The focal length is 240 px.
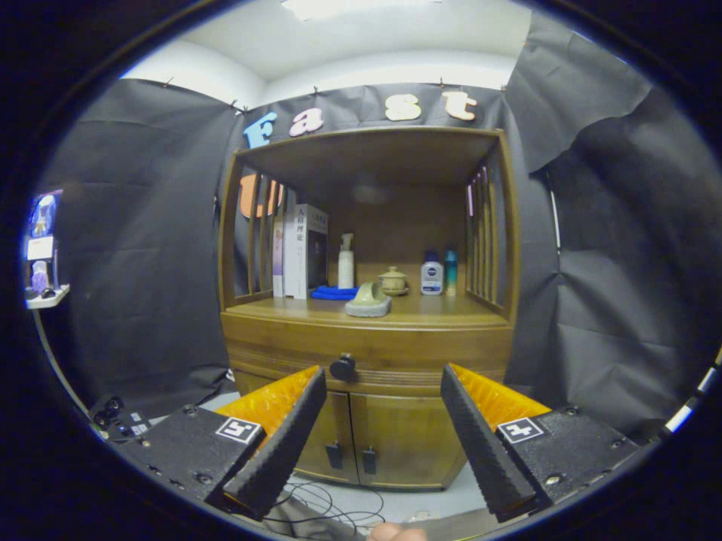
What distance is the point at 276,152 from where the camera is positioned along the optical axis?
1.510ft

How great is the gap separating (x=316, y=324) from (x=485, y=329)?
27.3cm

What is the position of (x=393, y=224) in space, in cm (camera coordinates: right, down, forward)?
(9.7, -16.1, 71.7)

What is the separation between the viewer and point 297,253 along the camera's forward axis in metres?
0.609

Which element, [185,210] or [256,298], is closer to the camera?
[256,298]

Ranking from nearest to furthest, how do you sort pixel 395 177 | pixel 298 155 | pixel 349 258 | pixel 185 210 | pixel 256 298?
pixel 298 155
pixel 256 298
pixel 395 177
pixel 349 258
pixel 185 210

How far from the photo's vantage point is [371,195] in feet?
2.393

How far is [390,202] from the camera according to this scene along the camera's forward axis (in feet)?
2.352

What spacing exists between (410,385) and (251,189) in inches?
52.19

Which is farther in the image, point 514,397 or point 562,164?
point 562,164

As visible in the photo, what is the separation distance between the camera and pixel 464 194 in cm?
66.0

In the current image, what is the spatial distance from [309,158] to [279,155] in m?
0.075

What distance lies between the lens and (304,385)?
116 millimetres

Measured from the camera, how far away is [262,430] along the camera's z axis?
0.065m

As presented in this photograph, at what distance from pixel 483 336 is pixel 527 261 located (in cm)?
70.4

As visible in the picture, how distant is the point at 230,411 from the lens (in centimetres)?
7.9

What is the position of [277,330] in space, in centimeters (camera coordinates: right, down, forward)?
(-15.0, 12.2, 40.1)

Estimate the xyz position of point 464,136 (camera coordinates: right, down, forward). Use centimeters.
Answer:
(18.7, -29.6, 36.0)

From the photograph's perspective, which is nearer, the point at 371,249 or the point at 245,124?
the point at 371,249

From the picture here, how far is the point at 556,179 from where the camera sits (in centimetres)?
70.5

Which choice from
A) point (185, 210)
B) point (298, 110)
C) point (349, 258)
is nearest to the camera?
point (349, 258)

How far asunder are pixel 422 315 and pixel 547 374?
2.623 feet

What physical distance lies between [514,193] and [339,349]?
413 mm
